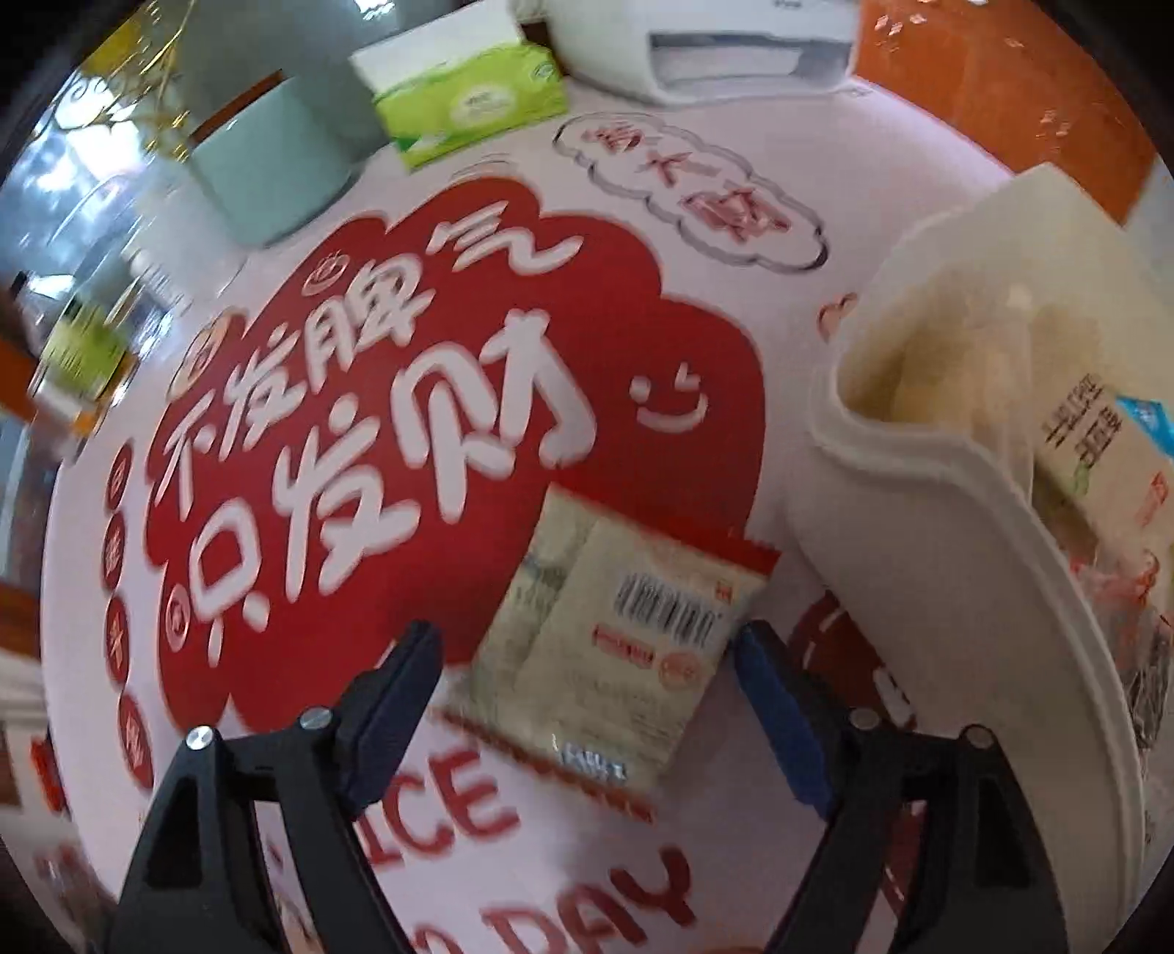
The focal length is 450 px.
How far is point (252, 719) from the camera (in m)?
0.127
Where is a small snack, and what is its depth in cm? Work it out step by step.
Position in the image: (596, 660)
Opposite edges: (509, 590), (711, 679)
Apparent size = √((711 - 509)² + (679 - 590)²) = 221 px
True size ≈ 5.8 cm
Depth = focal length · true size / apparent size = 450 · 5.8 / 221 = 11.8 cm
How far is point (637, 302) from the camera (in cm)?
16.4
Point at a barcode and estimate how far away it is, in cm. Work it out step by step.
Position in the image: (646, 601)
Opposite edges: (619, 588), (710, 631)
Apparent size = √((710 - 619)² + (631 - 588)²) = 101 px
True size ≈ 2.6 cm
Depth = focal length · true size / apparent size = 450 · 2.6 / 101 = 11.6 cm
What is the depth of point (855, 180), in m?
0.185
